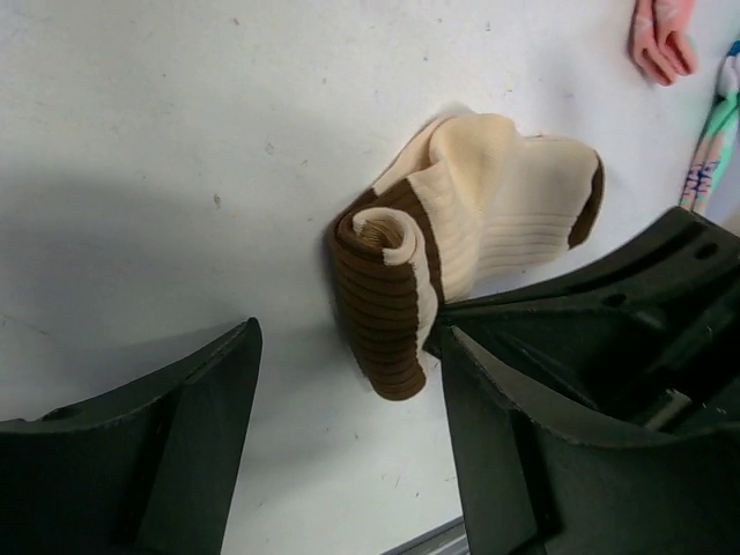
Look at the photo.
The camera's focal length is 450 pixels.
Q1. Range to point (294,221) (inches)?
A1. Its depth is about 6.2 in.

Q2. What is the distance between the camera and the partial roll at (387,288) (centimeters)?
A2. Looks like 15.7 cm.

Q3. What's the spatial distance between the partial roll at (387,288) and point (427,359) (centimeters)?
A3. They're about 5.6 cm apart.

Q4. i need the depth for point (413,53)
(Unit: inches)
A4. 7.0 in.

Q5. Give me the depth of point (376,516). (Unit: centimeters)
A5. Maybe 23.5 cm.

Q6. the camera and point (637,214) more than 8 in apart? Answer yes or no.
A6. Yes.

